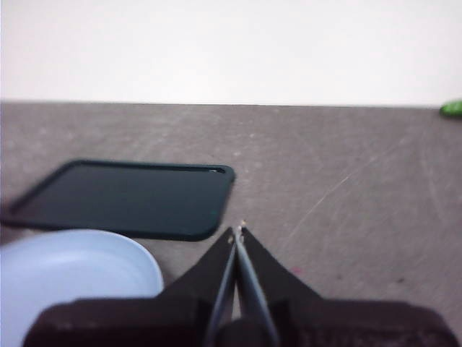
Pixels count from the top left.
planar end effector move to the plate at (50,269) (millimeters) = left: 181, then down: 130
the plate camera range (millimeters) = 317
